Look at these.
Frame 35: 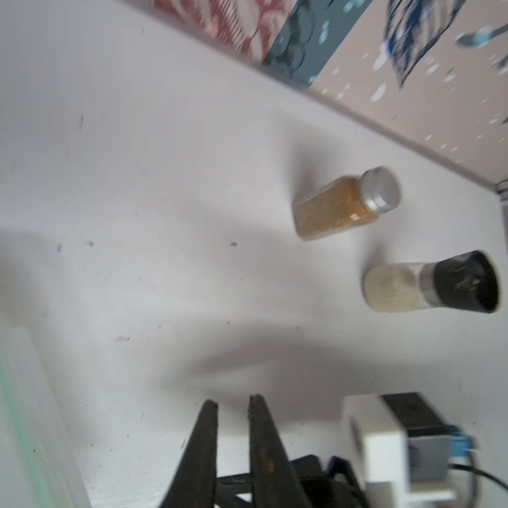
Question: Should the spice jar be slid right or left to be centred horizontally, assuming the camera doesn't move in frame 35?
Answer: Left.

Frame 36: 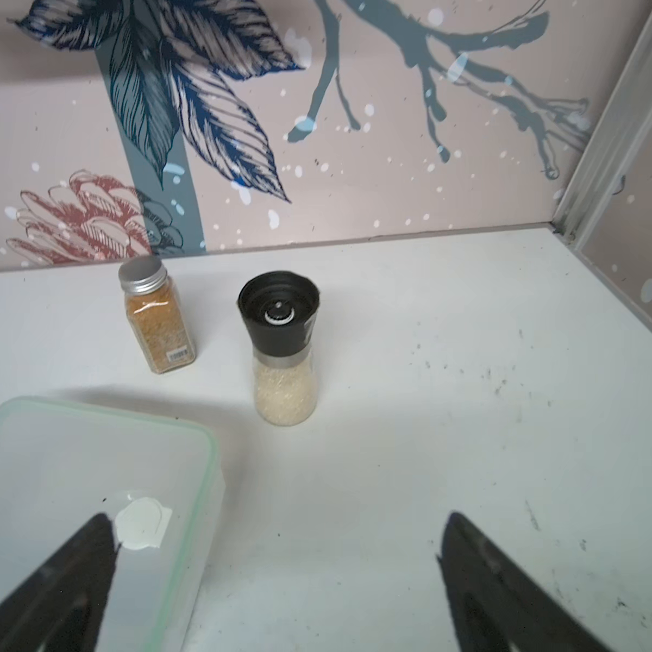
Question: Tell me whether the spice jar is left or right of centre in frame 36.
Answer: Left.

